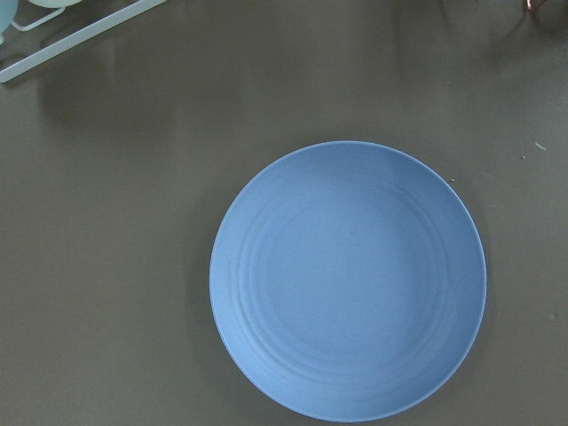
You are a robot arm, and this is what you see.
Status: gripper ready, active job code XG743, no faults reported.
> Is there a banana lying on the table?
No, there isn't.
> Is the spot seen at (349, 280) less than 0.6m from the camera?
Yes
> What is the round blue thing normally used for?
It is normally used for holding or serving food.
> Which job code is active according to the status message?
XG743
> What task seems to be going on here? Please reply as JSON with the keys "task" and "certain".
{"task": "unclear, possibly handling or putting away dishes", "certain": false}
